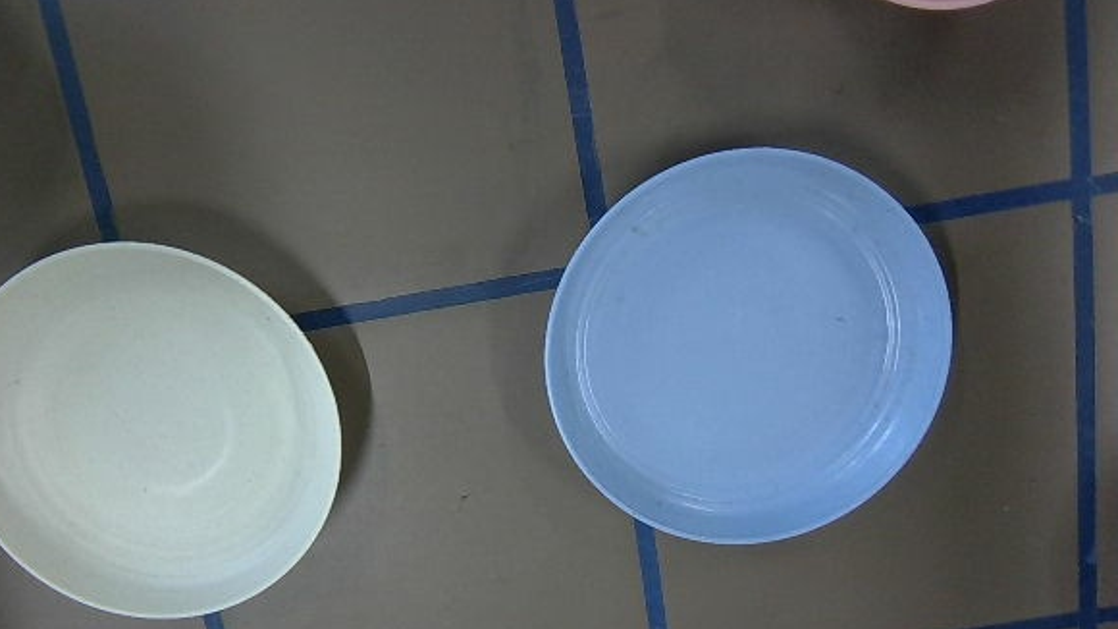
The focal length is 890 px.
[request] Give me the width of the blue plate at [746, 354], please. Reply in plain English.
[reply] My estimate is 7.9 inches.
